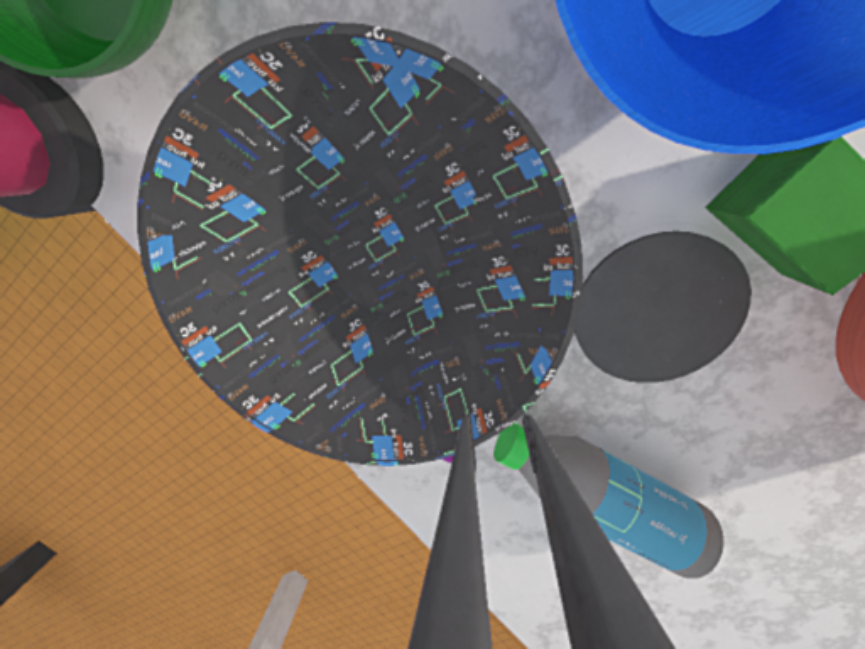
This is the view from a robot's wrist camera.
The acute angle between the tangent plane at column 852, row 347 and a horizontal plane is 88°.
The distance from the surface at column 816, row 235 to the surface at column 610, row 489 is 0.177 m.
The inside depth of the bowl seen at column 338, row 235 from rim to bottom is 0.071 m.
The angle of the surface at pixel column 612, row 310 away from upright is 90°.
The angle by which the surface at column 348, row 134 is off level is 45°.
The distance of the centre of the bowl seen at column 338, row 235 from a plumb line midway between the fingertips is 0.076 m.
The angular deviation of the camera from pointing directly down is 25°.
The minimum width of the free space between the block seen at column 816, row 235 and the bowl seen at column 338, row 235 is 0.090 m.
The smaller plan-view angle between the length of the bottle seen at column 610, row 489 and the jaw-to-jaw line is 28°.
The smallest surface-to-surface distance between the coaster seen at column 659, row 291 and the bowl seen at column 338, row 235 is 0.058 m.
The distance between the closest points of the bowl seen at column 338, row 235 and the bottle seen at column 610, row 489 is 0.049 m.
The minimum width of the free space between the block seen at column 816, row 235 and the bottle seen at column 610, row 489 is 0.151 m.
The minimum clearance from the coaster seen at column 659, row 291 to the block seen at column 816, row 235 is 0.007 m.
